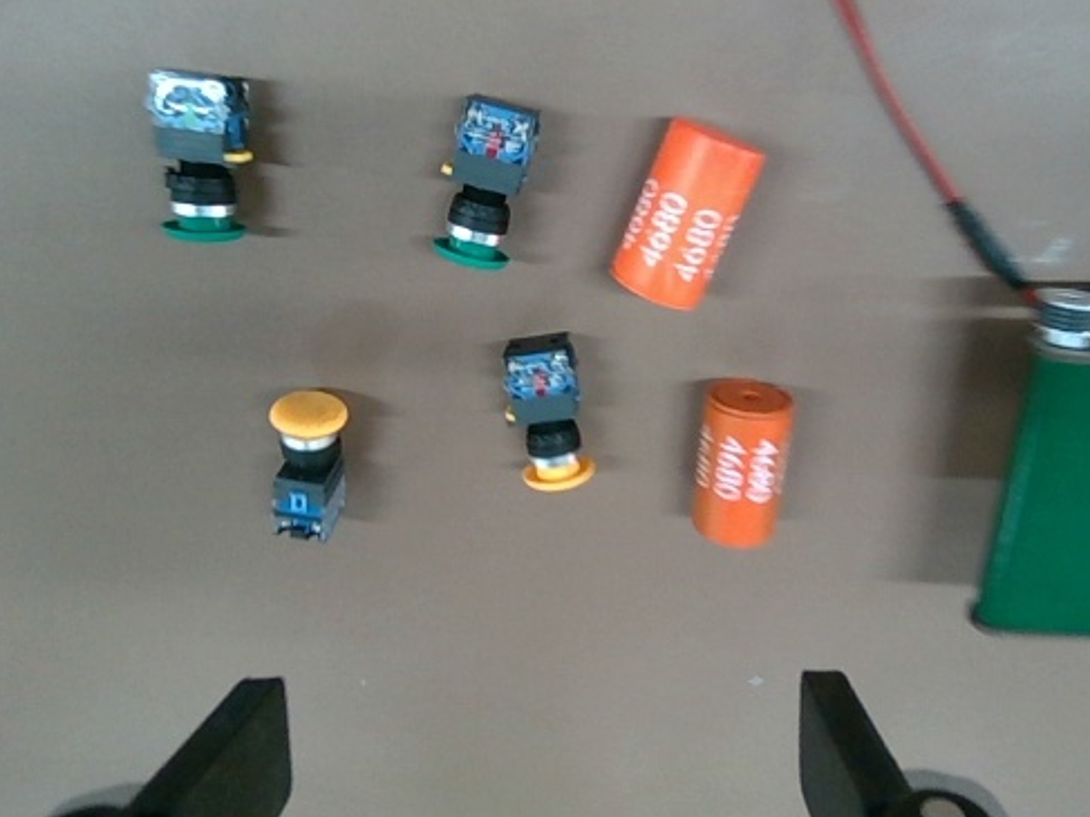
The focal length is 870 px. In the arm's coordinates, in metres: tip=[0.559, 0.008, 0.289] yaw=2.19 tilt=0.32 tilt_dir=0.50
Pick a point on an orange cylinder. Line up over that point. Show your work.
Orange cylinder: pixel (703, 175)
Spot straight below the gripper: (604, 248)
Error right in the picture ≈ 0.047 m
Error up in the picture ≈ 0.045 m
Picture right, in the arm's axes = (cos(yaw), sin(yaw)) = (cos(2.19), sin(2.19)) = (-0.580, 0.814)
Picture up, in the arm's axes = (-sin(yaw), cos(yaw)) = (-0.814, -0.580)
Move = error right × picture right + error up × picture up = 0.047 × (-0.580, 0.814) + 0.045 × (-0.814, -0.580) = (-0.064, 0.012) m
New position = tip + move = (0.559, 0.008) + (-0.064, 0.012) = (0.495, 0.020) m
Distance to move = √((-0.064)² + 0.012²) = 0.065 m
Already lined up (within 0.02 m)? 0.065 ≥ 0.02, so no
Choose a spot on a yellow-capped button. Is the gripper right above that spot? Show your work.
Yellow-capped button: pixel (307, 412)
Spot straight below the gripper: (604, 248)
Error right in the picture ≈ -0.157 m
Error up in the picture ≈ -0.079 m
Picture right, in the arm's axes = (cos(yaw), sin(yaw)) = (cos(2.19), sin(2.19)) = (-0.580, 0.814)
Picture up, in the arm's axes = (-sin(yaw), cos(yaw)) = (-0.814, -0.580)
Move = error right × picture right + error up × picture up = -0.157 × (-0.580, 0.814) + (-0.079) × (-0.814, -0.580) = (0.155, -0.082) m
New position = tip + move = (0.559, 0.008) + (0.155, -0.082) = (0.714, -0.074) m
Distance to move = √(0.155² + (-0.082)²) = 0.175 m
Lined up (within 0.02 m)? 0.175 ≥ 0.02, so no
